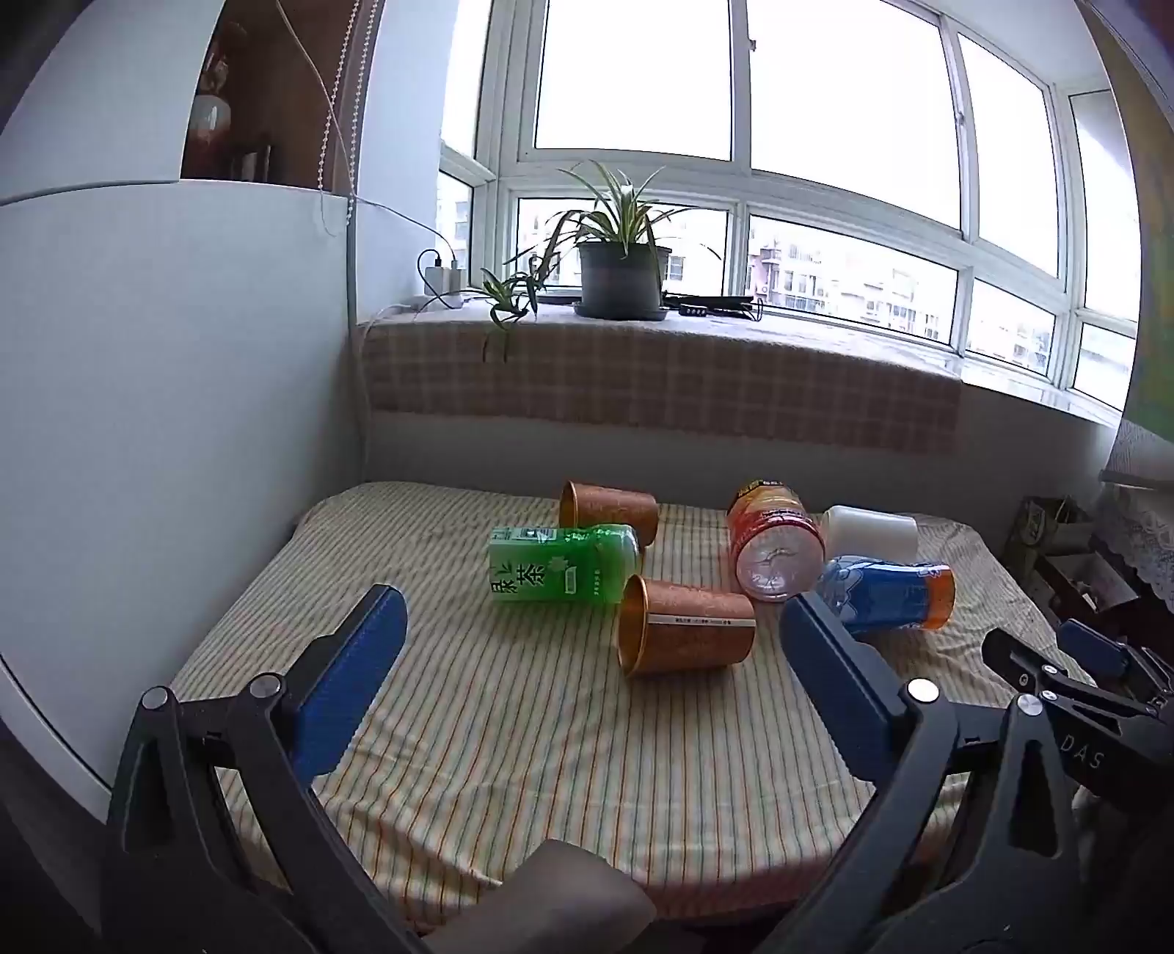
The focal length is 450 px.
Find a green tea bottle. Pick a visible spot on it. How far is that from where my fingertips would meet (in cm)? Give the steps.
Where the fingertips would meet: pixel (587, 581), depth: about 13.1 cm
Green tea bottle: pixel (588, 564), depth: about 33.5 cm
Ahead = object depth - fingertip depth = 33.5 - 13.1 = 20.4 cm
Right of the fingertips: about 0.0 cm
Down from the fingertips: about 4.1 cm
Distance = sqrt(ahead^2 + right^2 + down^2) = sqrt(20.4^2 + 0.0^2 + 4.1^2) = 20.8 cm
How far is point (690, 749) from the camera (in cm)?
23.4
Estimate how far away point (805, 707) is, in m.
0.258
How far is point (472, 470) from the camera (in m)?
0.636
